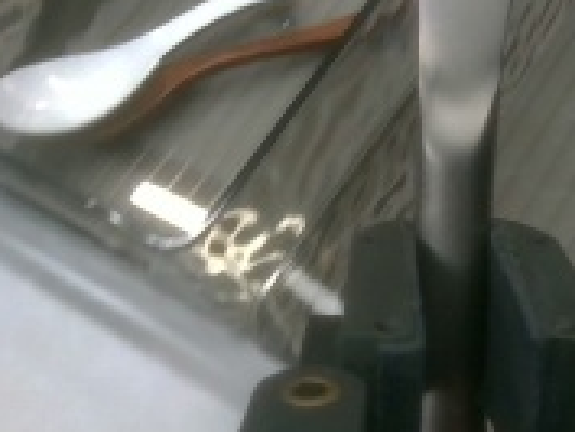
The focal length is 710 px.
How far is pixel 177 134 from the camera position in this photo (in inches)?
11.96

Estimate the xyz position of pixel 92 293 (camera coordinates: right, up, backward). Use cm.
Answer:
(-7.2, -3.0, -27.9)

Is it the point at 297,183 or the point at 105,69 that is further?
the point at 105,69

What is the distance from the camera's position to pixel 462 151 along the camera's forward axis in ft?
0.293

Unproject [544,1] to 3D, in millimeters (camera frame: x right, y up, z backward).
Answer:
(97, 82, -258)

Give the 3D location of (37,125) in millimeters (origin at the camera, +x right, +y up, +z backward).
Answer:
(-94, 35, -287)

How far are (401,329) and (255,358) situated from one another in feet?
0.598

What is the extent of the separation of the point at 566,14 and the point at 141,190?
18.9 cm

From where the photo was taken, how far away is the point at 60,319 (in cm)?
27.7

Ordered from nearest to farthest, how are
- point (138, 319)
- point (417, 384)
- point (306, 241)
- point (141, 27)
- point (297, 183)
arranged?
point (417, 384), point (306, 241), point (297, 183), point (138, 319), point (141, 27)

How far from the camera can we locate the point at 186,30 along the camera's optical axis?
305 mm

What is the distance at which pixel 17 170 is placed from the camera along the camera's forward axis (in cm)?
21.4

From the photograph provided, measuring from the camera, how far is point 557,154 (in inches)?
10.06

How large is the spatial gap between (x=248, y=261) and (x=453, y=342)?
11.1cm

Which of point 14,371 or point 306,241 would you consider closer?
point 306,241

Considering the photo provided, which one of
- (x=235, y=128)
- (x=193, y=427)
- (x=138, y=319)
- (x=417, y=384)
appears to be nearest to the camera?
(x=417, y=384)

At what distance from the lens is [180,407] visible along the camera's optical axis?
24.8 cm

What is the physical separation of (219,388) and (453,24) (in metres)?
0.186

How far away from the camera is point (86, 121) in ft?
0.948

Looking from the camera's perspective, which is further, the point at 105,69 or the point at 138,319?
the point at 105,69

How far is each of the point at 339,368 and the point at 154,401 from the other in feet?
0.631

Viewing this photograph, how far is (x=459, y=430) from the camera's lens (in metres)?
0.085

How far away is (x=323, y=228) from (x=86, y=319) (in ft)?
0.423
